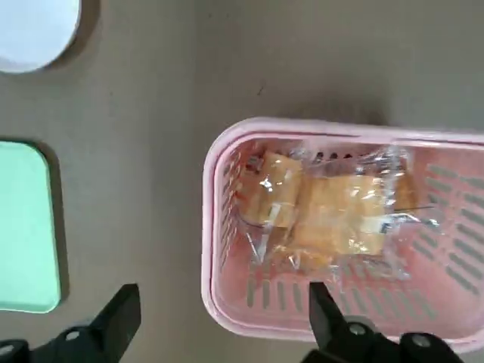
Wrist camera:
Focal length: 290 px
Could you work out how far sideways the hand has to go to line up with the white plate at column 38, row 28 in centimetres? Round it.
24 centimetres to the left, roughly.
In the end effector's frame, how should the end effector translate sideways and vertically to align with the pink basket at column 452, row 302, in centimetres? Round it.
Shift 22 centimetres to the right and 8 centimetres down.
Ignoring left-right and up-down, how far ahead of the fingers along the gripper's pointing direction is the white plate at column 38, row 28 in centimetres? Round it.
23 centimetres along the approach axis.
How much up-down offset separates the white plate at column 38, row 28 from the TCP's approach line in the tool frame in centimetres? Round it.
22 centimetres up.
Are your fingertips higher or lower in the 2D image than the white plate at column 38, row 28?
The fingertips are lower in the 2D image.
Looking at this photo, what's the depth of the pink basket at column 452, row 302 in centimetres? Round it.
About 30 centimetres from the camera.
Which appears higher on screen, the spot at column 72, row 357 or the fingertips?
The fingertips are higher in the photo.
